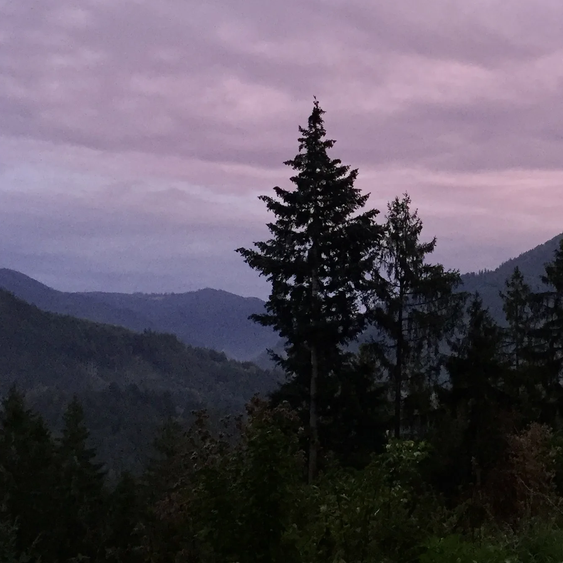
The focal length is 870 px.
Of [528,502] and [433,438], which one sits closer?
[528,502]

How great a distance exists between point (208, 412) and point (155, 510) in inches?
247

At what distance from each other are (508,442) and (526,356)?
76.4ft

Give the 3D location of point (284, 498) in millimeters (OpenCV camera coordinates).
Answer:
(19, 1734, 7200)

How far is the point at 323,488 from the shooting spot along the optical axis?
865 centimetres

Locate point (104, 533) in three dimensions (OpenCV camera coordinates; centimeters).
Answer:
(-986, 1392, 4973)

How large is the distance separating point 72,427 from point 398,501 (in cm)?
5366

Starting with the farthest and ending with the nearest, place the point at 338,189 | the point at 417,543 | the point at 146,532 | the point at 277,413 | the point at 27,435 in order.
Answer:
the point at 27,435, the point at 146,532, the point at 338,189, the point at 277,413, the point at 417,543

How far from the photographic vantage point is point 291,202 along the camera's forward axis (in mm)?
27330

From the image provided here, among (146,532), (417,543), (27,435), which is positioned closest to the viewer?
(417,543)

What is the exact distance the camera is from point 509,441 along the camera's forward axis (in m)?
15.6

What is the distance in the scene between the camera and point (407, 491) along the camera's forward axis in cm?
837

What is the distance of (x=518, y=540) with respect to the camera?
8236mm

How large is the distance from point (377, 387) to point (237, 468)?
22454 mm

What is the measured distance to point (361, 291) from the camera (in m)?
27.8

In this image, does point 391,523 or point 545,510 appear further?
point 545,510

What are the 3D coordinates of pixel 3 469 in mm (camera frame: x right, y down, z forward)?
(-15555, 10443, 49736)

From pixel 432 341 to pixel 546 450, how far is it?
17.3 meters

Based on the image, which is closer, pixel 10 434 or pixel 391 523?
pixel 391 523

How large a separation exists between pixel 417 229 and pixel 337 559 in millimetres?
23581

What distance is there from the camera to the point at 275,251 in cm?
2733

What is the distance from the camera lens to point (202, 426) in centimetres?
896
